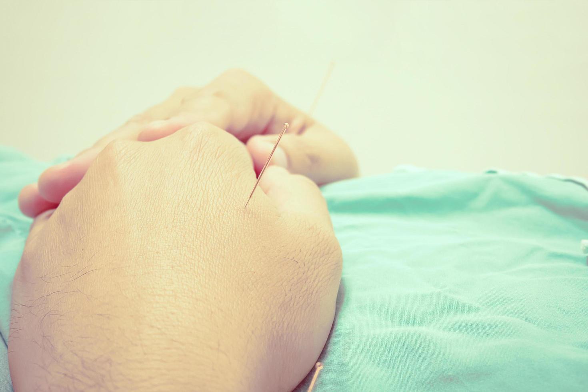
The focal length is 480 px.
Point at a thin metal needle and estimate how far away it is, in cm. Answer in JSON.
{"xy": [267, 162], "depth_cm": 13.4}
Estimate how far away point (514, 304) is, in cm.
13.6
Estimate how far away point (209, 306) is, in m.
0.112
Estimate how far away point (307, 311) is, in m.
0.125
